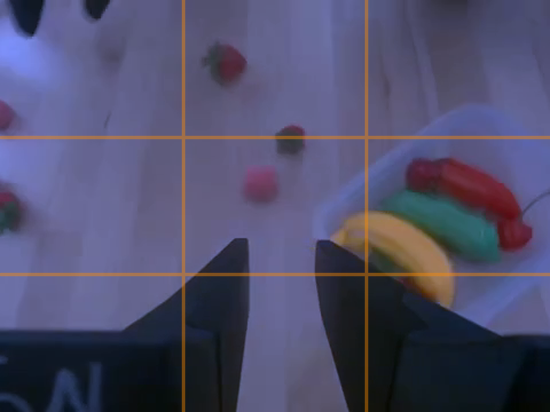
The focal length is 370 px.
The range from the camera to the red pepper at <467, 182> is thirty centimetres.
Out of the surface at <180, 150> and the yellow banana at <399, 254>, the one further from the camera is the surface at <180, 150>.
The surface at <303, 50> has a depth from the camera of forty centimetres.
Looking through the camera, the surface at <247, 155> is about thirty-six centimetres away.
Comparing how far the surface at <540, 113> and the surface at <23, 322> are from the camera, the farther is the surface at <540, 113>.
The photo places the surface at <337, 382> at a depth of twenty-seven centimetres.
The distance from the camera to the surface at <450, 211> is twenty-nine centimetres.
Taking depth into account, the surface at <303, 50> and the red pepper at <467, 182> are twenty-two centimetres apart.
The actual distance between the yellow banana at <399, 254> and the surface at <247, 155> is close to sixteen centimetres.
